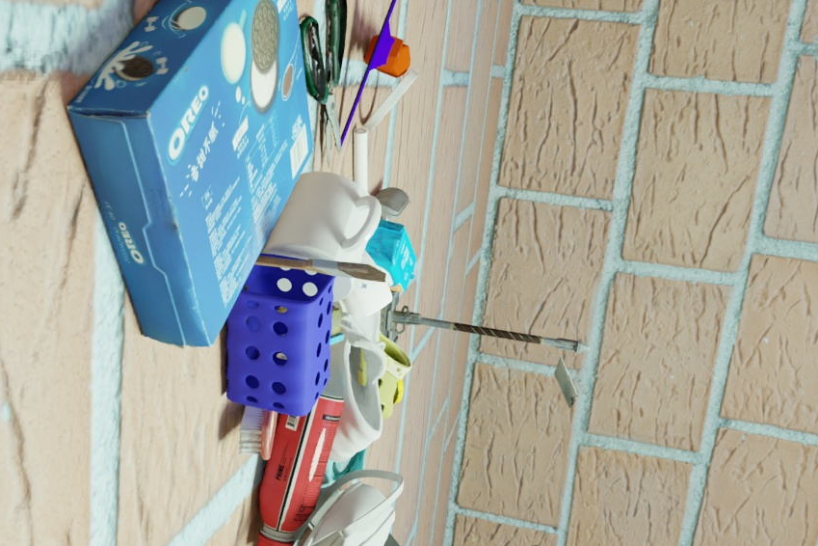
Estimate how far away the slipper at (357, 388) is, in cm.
104.8
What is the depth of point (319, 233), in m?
0.788
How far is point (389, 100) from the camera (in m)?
1.112
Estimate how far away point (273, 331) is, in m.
0.742
